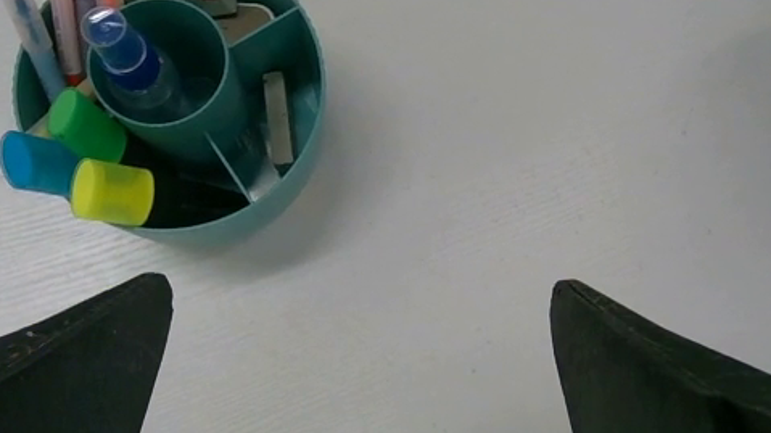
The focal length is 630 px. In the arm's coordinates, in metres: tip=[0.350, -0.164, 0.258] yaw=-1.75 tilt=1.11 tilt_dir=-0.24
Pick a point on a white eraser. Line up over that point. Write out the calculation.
White eraser: at (277, 103)
Where the gripper would land: (326, 334)
Offset right in the picture ≈ -0.033 m
Offset up in the picture ≈ 0.124 m
Picture right, in the arm's axes = (cos(yaw), sin(yaw)) = (cos(-1.75), sin(-1.75)) = (-0.178, -0.984)
Picture up, in the arm's axes = (-sin(yaw), cos(yaw)) = (0.984, -0.178)
Move = offset right × picture right + offset up × picture up = -0.033 × (-0.178, -0.984) + 0.124 × (0.984, -0.178) = (0.128, 0.010) m
New position = tip + move = (0.350, -0.164) + (0.128, 0.010) = (0.478, -0.154) m
Length of the move = √(0.128² + 0.010²) = 0.128 m
Lined up to begin with (within 0.02 m)? 0.128 ≥ 0.02, so no
